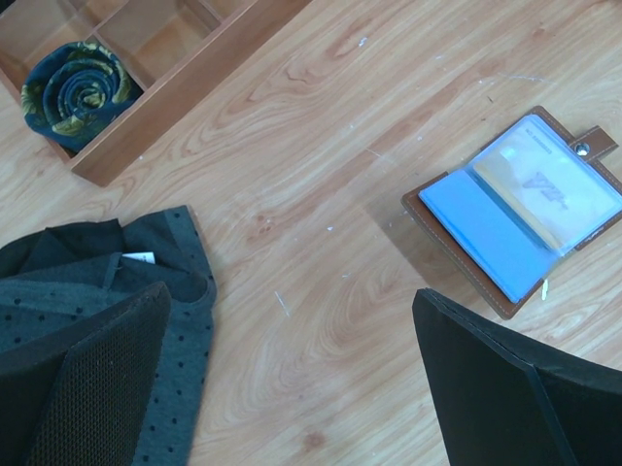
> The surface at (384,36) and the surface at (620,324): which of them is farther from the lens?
surface at (384,36)
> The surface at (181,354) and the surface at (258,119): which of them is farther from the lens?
surface at (258,119)
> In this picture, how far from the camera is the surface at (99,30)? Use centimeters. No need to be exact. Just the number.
35
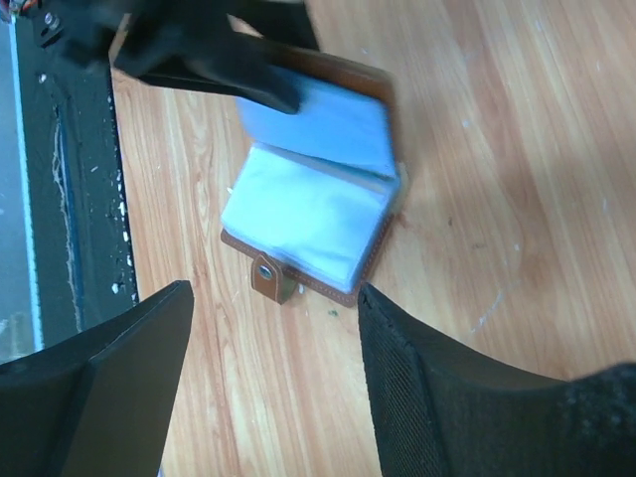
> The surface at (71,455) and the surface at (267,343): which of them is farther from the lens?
surface at (267,343)
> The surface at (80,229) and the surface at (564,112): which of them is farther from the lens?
surface at (80,229)
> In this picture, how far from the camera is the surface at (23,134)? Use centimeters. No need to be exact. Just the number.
39
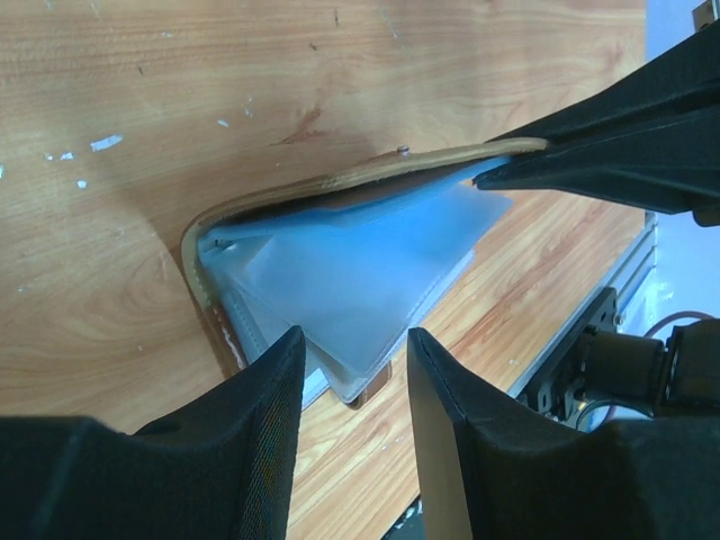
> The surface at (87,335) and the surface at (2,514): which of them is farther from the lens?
surface at (87,335)
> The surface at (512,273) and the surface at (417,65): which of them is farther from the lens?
surface at (512,273)
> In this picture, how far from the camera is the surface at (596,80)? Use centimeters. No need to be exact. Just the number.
42
